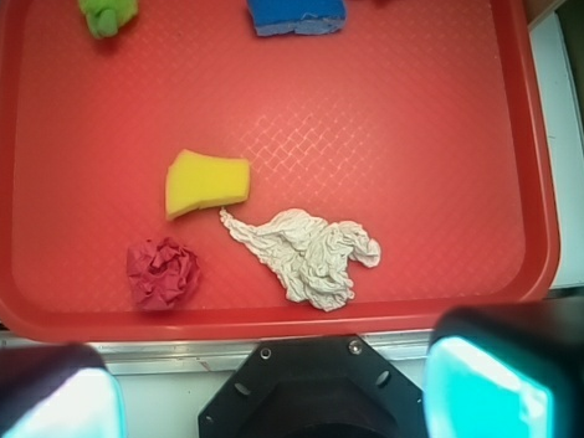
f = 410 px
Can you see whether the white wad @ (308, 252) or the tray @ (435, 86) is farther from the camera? the tray
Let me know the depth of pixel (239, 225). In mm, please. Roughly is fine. around 289 millimetres
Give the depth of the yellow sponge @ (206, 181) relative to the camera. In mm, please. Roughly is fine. around 264 millimetres
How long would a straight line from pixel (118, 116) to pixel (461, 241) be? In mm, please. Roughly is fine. around 271 millimetres
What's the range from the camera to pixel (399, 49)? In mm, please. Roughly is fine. around 319 millimetres
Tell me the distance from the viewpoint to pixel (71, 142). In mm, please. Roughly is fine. around 295 millimetres
